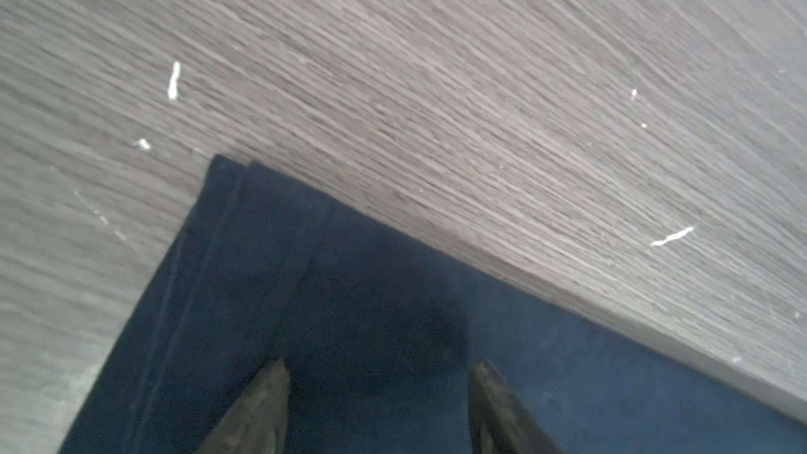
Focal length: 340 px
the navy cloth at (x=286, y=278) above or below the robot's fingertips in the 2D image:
above
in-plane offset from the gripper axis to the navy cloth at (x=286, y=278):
left by 2.3 cm / up by 2.2 cm
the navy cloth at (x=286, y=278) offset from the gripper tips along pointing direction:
1.7 cm
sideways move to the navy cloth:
left by 2.3 cm
